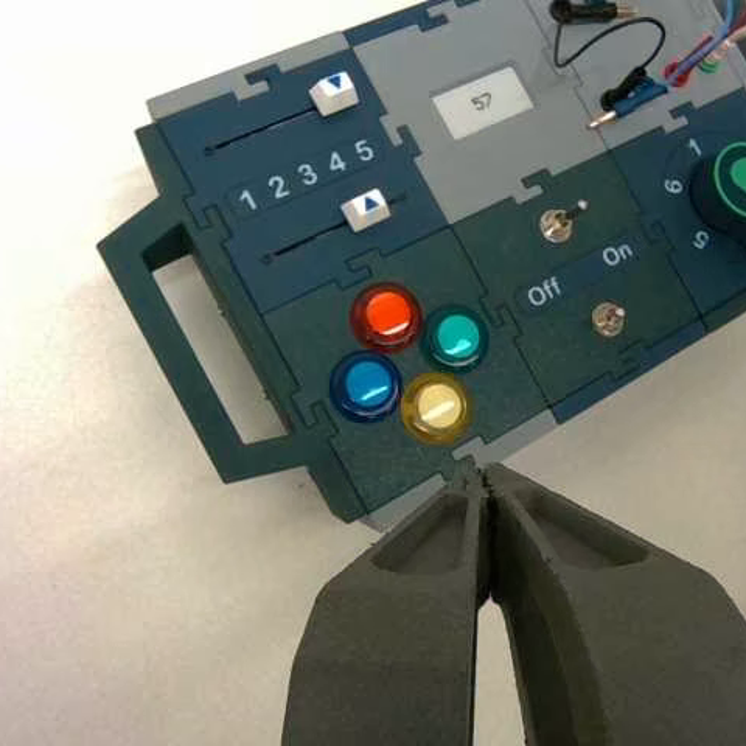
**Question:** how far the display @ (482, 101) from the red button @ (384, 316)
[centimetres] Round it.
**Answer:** 13 centimetres

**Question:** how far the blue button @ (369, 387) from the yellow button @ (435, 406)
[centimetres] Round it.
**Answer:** 3 centimetres

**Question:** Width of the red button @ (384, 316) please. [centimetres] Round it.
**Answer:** 3 centimetres

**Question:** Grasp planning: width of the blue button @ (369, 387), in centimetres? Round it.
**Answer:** 3 centimetres

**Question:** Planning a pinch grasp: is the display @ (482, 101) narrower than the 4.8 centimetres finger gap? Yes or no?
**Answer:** Yes

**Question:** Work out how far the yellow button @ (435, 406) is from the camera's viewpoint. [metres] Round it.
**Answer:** 0.30 metres

